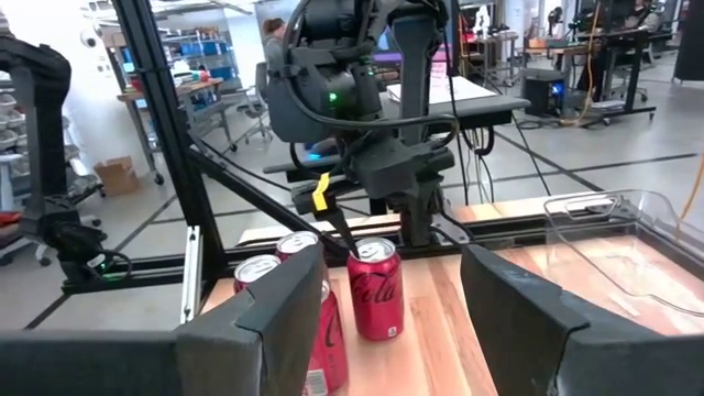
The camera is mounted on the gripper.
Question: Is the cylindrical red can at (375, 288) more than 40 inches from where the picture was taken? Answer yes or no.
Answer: no

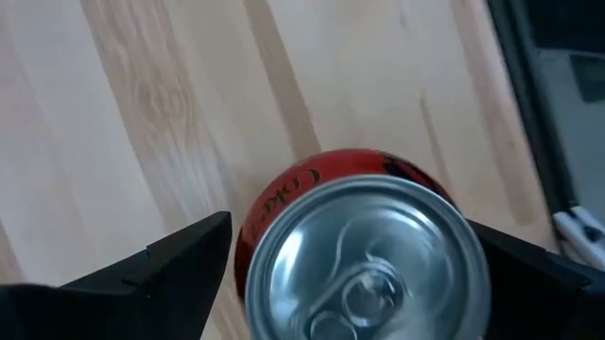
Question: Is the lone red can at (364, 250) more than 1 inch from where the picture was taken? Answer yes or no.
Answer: yes

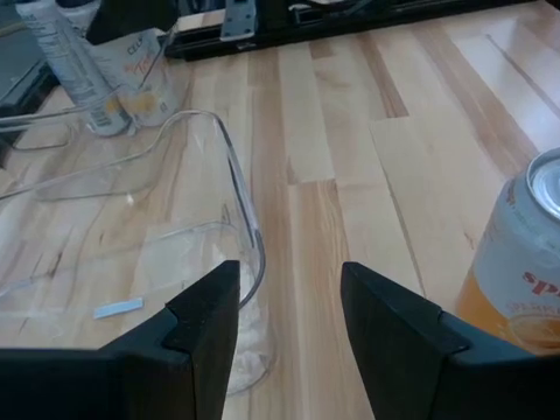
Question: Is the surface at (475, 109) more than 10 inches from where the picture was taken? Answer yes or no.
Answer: yes

